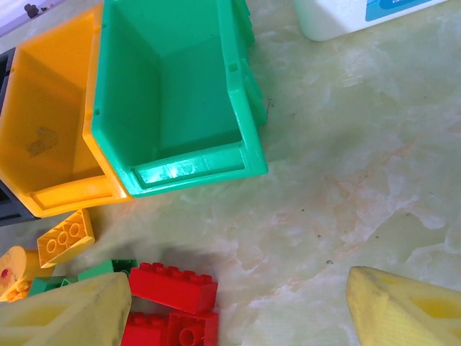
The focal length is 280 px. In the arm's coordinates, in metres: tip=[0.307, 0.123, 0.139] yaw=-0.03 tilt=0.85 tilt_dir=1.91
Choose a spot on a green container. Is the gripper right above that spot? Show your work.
Green container: at (173, 94)
Going straight down, the gripper lands at: (305, 276)
Offset right in the picture ≈ -0.115 m
Offset up in the picture ≈ 0.182 m
Picture right, in the arm's axes = (cos(yaw), sin(yaw)) = (cos(-0.03), sin(-0.03)) = (1.000, -0.030)
Picture up, in the arm's axes = (-sin(yaw), cos(yaw)) = (0.030, 1.000)
Move = offset right * picture right + offset up * picture up = -0.115 * (1.000, -0.030) + 0.182 * (0.030, 1.000) = (-0.110, 0.185) m
New position = tip + move = (0.307, 0.123) + (-0.110, 0.185) = (0.197, 0.308) m
Distance to move = sqrt((-0.110)^2 + 0.185^2) = 0.215 m
Lined up (within 0.02 m)? 0.215 >= 0.02, so no
